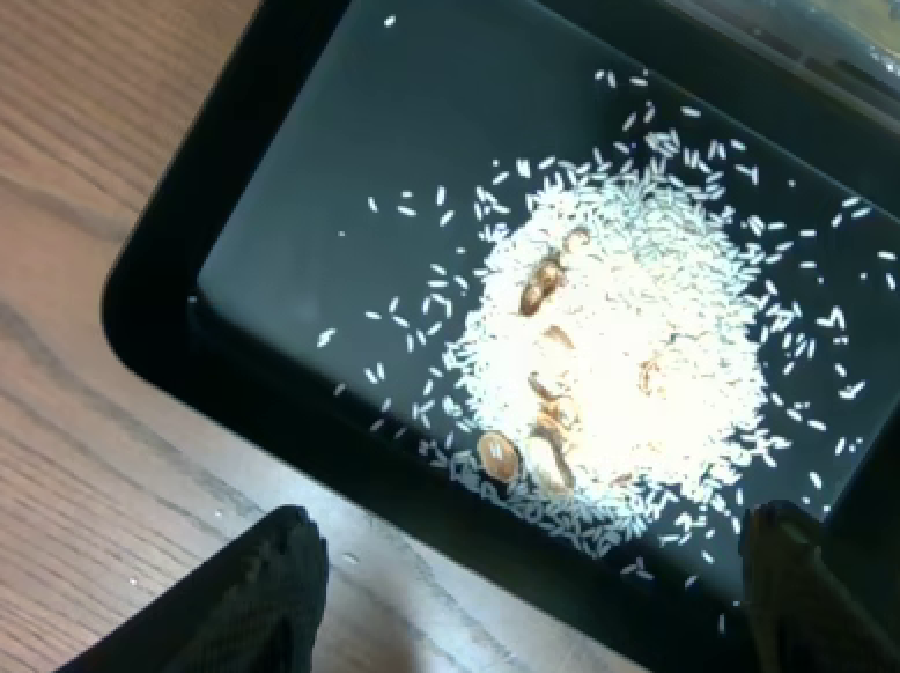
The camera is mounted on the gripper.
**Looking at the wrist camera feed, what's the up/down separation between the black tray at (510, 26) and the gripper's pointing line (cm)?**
3.5 cm up

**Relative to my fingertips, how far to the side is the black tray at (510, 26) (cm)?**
0.5 cm left

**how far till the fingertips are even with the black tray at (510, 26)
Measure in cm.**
21.1 cm

